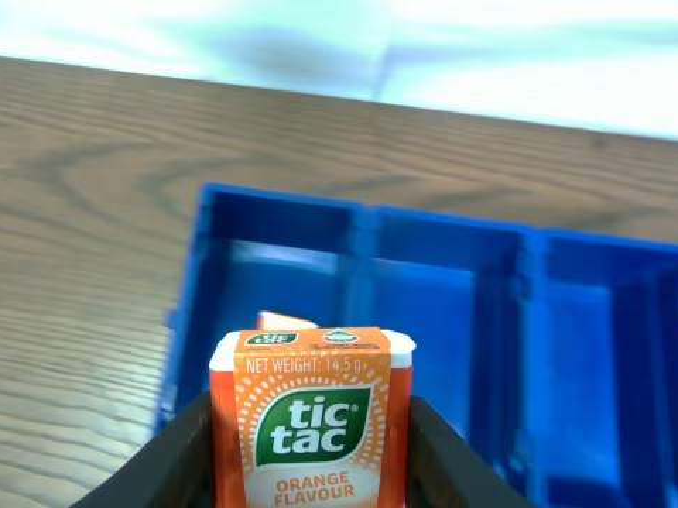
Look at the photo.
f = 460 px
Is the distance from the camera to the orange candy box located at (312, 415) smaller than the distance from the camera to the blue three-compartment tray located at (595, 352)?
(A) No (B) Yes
B
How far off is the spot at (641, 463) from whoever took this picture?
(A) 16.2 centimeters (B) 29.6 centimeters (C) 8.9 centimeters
B
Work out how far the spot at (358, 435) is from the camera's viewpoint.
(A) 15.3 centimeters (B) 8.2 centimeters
B
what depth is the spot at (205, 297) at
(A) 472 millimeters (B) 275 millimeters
B
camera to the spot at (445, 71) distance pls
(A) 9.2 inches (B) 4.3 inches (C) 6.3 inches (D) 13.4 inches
D
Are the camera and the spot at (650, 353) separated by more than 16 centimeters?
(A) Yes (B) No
A
